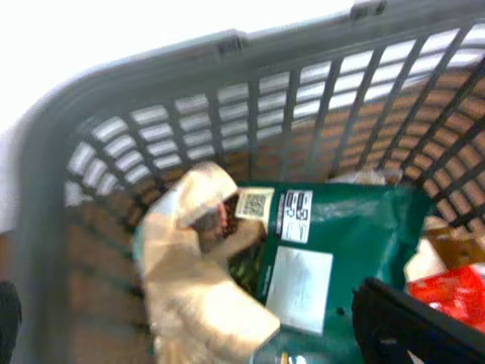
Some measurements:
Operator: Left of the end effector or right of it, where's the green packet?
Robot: Right.
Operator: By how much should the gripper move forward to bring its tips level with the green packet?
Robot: 14.4 cm.
